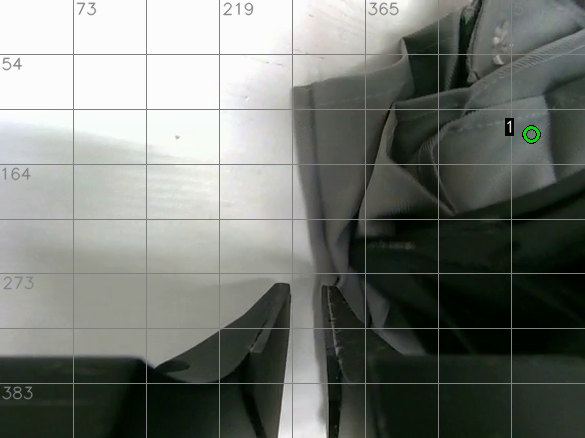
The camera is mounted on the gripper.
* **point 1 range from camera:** 18 centimetres
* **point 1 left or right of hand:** right
